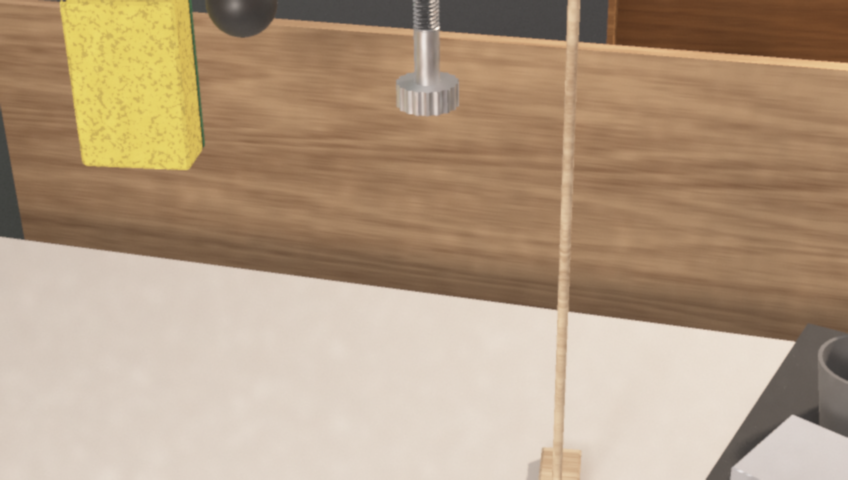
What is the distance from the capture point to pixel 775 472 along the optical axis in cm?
86.7

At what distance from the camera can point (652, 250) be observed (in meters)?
1.395

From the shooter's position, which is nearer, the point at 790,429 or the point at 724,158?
the point at 790,429

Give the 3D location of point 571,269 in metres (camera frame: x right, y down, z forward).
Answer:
(0.161, 0.032, 1.434)

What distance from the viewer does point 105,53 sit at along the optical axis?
0.811m

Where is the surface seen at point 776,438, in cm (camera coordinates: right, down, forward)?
(24.1, 13.6, 90.0)

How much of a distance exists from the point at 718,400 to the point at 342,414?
0.305m

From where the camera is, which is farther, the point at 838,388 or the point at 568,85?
the point at 838,388

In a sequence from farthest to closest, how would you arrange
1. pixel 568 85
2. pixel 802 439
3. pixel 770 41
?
pixel 770 41 > pixel 802 439 > pixel 568 85

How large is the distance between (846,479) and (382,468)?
0.337 metres

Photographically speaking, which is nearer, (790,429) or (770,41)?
(790,429)

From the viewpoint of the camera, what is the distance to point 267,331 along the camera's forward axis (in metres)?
1.177

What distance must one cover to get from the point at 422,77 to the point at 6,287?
2.067 ft

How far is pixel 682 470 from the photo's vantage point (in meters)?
0.989

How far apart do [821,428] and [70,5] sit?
22.48 inches

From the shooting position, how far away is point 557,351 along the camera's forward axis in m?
0.862

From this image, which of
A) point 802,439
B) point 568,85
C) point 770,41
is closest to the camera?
point 568,85

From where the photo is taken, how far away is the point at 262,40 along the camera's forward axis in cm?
141.5

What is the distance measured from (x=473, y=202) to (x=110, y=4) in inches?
27.05

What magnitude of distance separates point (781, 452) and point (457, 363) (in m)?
0.321

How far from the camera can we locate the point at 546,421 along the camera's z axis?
104.7 centimetres

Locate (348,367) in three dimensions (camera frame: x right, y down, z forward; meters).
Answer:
(-0.064, 0.109, 1.122)

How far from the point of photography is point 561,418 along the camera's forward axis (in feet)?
2.905
